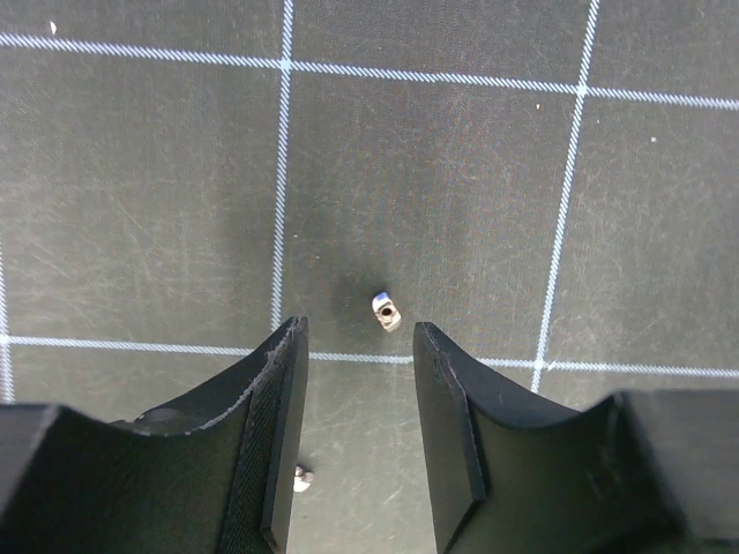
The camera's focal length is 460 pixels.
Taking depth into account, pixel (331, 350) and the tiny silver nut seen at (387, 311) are 0.027 metres apart.
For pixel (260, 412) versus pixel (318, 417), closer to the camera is pixel (260, 412).
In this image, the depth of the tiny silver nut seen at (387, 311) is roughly 0.180 metres.
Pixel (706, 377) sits 0.195 metres from the camera.
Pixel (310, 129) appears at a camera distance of 0.165 metres.
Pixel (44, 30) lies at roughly 0.154 metres from the camera.
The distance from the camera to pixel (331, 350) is 0.183 metres.
